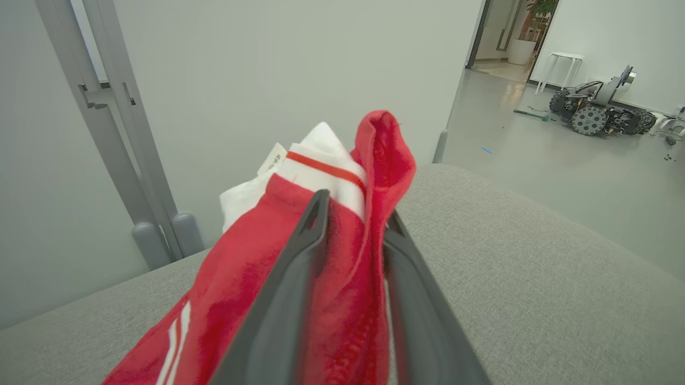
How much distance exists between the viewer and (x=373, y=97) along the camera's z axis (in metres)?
0.697

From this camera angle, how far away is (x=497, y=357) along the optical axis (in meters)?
0.230

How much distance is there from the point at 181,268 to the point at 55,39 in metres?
0.354

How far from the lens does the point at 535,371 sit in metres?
0.222

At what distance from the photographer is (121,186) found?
460 millimetres

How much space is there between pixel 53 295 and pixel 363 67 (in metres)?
0.796

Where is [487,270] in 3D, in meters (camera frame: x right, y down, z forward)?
(0.179, 0.107, 0.318)

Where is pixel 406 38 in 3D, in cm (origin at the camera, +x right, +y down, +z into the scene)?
(16.7, -37.3, 66.8)

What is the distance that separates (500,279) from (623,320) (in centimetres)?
13.7

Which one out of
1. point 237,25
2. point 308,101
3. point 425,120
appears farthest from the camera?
point 425,120

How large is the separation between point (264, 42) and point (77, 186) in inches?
15.84

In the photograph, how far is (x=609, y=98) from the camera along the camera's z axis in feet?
7.346

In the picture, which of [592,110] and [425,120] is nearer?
[425,120]

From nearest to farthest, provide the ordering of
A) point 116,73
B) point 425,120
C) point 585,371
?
point 585,371 < point 116,73 < point 425,120

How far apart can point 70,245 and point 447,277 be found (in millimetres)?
629

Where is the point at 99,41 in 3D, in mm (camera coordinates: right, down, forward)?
(-345, -203, 357)

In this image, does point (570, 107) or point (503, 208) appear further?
point (570, 107)

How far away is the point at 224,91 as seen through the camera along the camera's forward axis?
47.8cm

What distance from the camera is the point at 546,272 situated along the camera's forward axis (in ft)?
1.069

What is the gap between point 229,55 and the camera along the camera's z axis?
0.454 metres

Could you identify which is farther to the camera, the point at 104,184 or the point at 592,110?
the point at 592,110

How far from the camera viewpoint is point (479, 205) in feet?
1.497

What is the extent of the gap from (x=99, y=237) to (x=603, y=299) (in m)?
0.787
